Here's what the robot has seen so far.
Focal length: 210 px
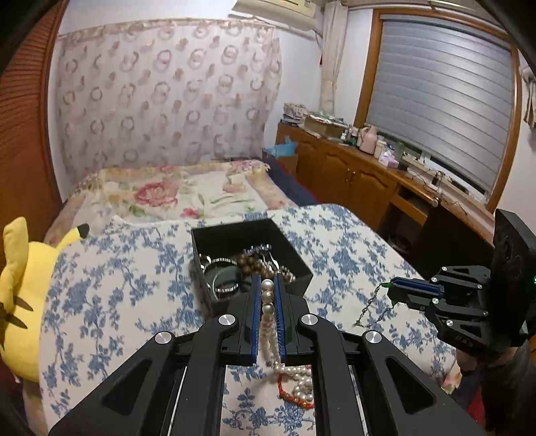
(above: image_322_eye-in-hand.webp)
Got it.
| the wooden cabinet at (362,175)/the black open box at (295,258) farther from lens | The wooden cabinet. |
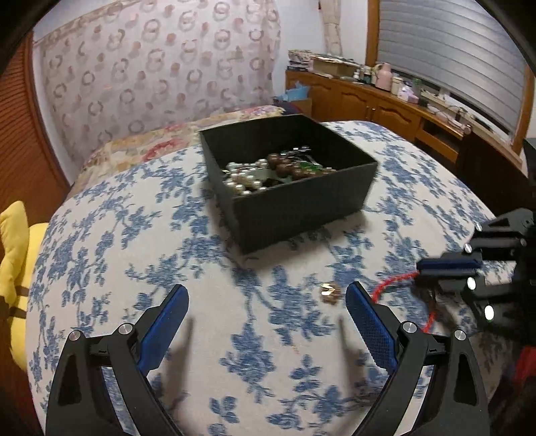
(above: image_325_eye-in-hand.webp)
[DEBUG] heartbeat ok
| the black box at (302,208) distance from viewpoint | 0.15 m. |
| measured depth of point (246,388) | 0.09 m. |
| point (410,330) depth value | 0.06 m. |
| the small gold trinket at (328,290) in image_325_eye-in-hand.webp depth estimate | 0.14 m. |
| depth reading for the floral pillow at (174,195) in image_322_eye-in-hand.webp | 1.00 m. |
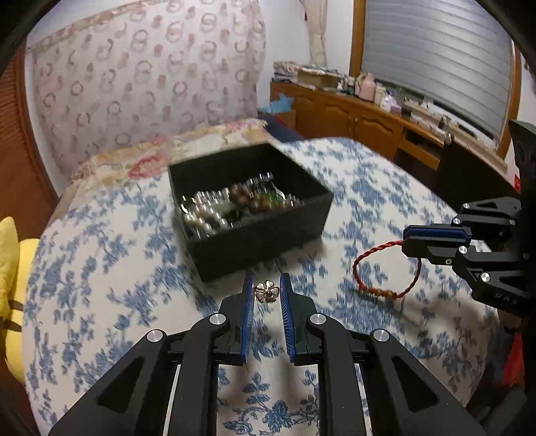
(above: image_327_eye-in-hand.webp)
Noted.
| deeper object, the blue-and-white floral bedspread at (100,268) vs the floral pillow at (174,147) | The floral pillow. |
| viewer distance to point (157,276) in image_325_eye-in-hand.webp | 0.14 m. |
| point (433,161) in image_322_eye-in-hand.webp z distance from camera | 1.22 m. |
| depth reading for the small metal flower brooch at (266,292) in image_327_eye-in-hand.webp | 0.12 m. |
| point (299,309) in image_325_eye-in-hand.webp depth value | 0.13 m. |
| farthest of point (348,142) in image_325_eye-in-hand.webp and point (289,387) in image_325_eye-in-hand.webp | Point (348,142) in image_325_eye-in-hand.webp. |
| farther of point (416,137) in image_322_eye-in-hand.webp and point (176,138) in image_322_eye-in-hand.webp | Point (176,138) in image_322_eye-in-hand.webp. |
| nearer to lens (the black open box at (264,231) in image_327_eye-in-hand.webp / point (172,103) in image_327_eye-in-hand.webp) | The black open box at (264,231) in image_327_eye-in-hand.webp. |
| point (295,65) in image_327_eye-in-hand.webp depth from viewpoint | 1.57 m. |
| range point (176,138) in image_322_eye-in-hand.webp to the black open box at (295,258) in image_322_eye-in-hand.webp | 1.95 m. |
